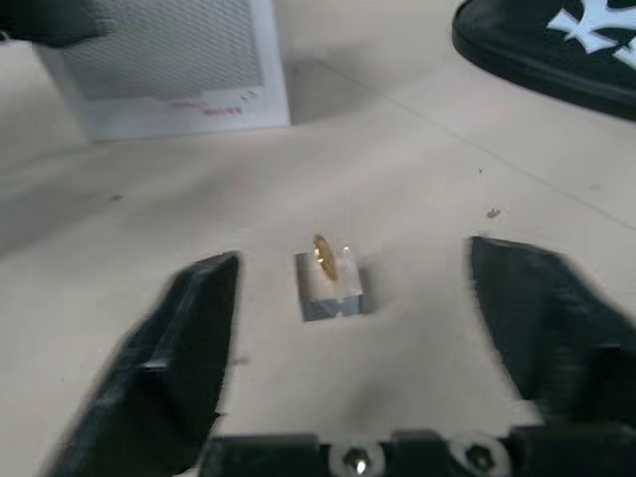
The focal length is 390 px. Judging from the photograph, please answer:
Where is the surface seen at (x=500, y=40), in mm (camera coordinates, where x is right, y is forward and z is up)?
(159, 329, 166)

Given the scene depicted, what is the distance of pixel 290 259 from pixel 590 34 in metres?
0.31

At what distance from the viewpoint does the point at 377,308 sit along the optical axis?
0.18 meters

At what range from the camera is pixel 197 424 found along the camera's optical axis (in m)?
0.07

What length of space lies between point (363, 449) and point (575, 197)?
22.9 centimetres

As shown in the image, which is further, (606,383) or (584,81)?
(584,81)

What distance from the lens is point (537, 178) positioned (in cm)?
24.1

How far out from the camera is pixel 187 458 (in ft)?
0.23

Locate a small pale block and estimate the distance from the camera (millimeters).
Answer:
(325, 281), 180 millimeters

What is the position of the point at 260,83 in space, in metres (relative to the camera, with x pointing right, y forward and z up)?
(-0.035, 0.264, 0.103)

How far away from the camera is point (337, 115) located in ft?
0.99

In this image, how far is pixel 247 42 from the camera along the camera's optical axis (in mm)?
247

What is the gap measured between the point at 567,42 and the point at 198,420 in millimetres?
386

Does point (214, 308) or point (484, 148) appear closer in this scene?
point (214, 308)

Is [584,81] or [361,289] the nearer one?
[361,289]

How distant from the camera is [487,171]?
247mm

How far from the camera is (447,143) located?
0.884ft

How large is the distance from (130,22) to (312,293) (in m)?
0.21
